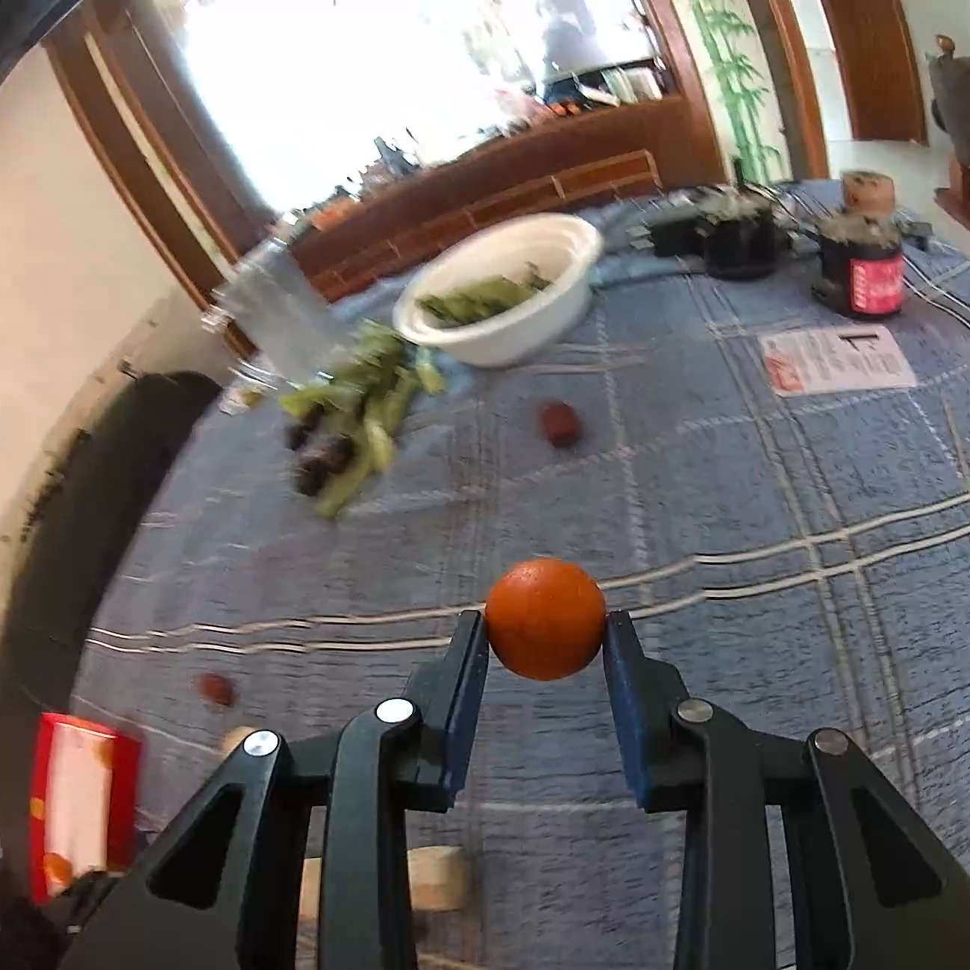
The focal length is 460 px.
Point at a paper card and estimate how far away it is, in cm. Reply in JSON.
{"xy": [830, 358], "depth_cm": 20.3}
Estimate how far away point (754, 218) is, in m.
0.236
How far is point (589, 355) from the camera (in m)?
0.266
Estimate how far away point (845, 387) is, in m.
0.189
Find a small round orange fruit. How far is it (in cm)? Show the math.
Position in the image: (543, 611)
Edge pixels: (545, 558), (545, 680)
Apparent size = 680 − 558 = 122 px
Real size ≈ 3.1 cm
Depth = focal length × real size / apparent size = 460 × 3.1 / 122 = 11.7 cm
